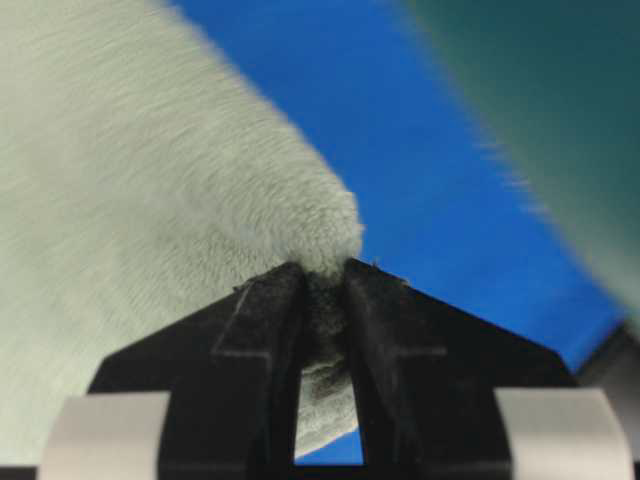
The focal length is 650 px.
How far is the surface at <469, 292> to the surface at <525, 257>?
6.3 cm
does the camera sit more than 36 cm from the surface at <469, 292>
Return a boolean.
true
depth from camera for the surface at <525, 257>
52.1 cm
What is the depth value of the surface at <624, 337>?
53.1 cm
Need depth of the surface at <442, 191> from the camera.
50.5 cm
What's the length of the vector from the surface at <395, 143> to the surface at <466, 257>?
10.3 cm
